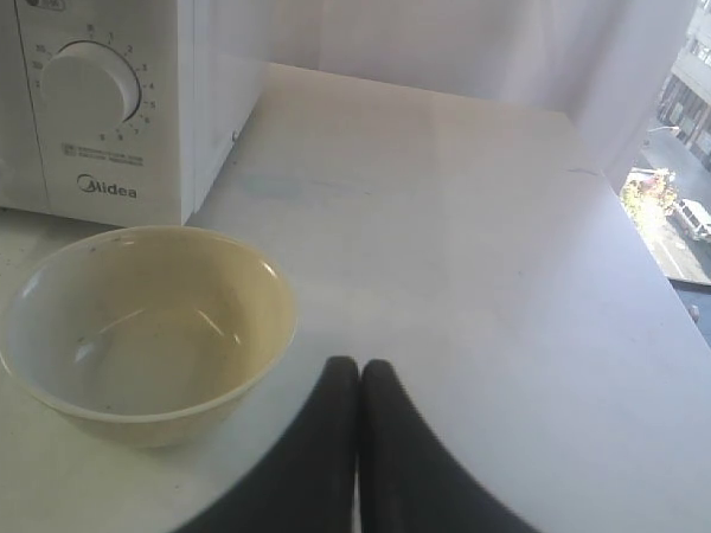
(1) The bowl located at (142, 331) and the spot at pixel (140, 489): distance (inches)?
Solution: The bowl located at (142, 331) and the spot at pixel (140, 489) sit about 3.5 inches from each other.
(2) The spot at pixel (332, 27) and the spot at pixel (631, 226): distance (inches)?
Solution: The spot at pixel (332, 27) and the spot at pixel (631, 226) sit about 17.7 inches from each other.
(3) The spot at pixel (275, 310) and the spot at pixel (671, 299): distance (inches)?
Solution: The spot at pixel (275, 310) and the spot at pixel (671, 299) sit about 12.5 inches from each other.
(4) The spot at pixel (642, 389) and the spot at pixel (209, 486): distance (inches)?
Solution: The spot at pixel (642, 389) and the spot at pixel (209, 486) sit about 10.3 inches from each other.
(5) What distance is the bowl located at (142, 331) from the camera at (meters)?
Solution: In this image, the depth of the bowl located at (142, 331) is roughly 0.326 meters.
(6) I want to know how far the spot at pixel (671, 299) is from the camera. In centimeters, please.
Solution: In this image, the depth of the spot at pixel (671, 299) is roughly 44.8 centimeters.
